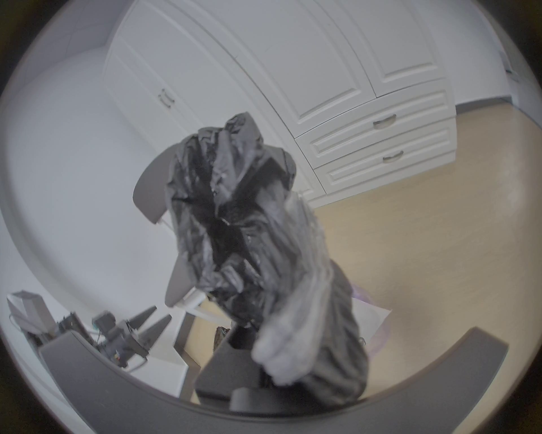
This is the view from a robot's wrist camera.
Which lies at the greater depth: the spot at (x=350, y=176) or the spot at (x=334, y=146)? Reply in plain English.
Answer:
The spot at (x=350, y=176) is further.
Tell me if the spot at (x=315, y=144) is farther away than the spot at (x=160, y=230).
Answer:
Nope.
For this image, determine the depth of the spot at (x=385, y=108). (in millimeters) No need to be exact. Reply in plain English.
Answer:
About 406 millimetres.
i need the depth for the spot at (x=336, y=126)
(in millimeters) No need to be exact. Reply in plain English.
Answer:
The depth is 527 millimetres.
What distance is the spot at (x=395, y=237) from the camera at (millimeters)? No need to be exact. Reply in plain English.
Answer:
Roughly 485 millimetres.
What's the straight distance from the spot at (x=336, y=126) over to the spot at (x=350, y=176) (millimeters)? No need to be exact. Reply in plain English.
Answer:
Estimated: 273 millimetres.
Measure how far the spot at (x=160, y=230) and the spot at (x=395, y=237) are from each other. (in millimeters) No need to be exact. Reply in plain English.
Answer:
Straight line: 1394 millimetres.
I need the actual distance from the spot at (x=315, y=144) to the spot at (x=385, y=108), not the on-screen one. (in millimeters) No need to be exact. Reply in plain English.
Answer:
Close to 345 millimetres.
